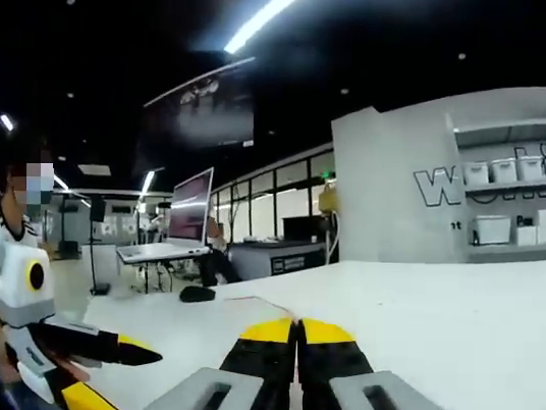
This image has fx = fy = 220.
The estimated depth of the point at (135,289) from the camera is 9.7ft.
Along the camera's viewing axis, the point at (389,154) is 8.0ft out.
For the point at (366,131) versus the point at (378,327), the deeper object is the point at (366,131).
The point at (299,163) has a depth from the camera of 14.2ft.
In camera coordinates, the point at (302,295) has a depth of 1.8ft.
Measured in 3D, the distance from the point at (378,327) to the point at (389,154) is 8.8ft.
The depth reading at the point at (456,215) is 5.8ft.
